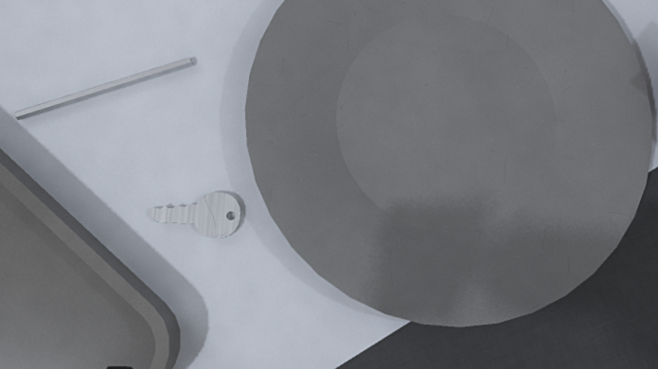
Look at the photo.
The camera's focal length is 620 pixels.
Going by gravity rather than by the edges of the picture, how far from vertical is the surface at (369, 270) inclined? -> roughly 72°
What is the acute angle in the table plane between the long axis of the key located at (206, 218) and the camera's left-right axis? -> roughly 3°
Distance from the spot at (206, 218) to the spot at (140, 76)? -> roughly 7.3 cm
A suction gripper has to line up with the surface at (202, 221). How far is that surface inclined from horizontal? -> roughly 0°
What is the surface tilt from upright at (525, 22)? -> roughly 67°
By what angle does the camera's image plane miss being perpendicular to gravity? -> roughly 7°
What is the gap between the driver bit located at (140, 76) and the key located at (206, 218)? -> roughly 5.8 cm
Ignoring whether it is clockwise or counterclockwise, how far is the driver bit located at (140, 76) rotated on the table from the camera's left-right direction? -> roughly 20°
